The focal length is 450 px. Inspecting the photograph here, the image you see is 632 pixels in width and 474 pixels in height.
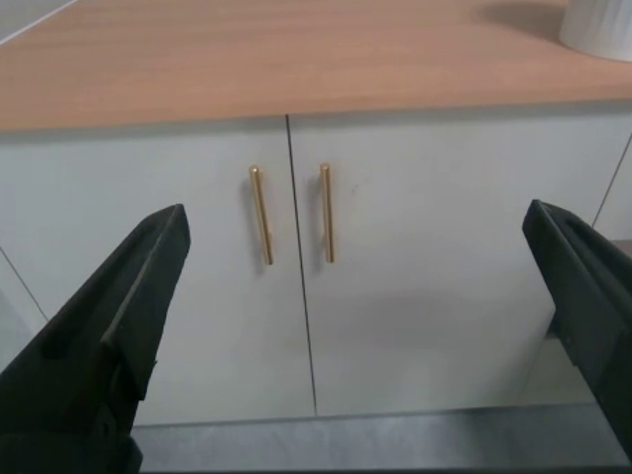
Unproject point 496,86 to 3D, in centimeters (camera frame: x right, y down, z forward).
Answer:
(17.3, -14.4, 43.7)

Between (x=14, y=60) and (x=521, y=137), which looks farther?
(x=14, y=60)

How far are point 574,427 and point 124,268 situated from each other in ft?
3.50

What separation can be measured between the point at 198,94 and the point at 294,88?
93 millimetres

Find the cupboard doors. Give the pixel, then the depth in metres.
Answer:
(298, 247), 0.566 metres

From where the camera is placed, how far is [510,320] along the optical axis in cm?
68.1

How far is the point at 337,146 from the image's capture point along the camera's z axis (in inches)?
18.62

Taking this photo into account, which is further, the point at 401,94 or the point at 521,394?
the point at 521,394

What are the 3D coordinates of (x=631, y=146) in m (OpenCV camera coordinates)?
(0.340, -0.098, 0.489)

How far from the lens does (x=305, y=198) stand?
0.52 m

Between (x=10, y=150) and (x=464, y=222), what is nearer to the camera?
(x=10, y=150)

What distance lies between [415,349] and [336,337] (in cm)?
13.2

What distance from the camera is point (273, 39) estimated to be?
59.8 cm

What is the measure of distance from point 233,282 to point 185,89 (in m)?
0.25

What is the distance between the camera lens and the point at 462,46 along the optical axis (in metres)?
0.55

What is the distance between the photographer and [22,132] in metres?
0.45

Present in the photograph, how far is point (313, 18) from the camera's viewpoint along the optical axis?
0.67m

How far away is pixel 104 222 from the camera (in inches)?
20.73
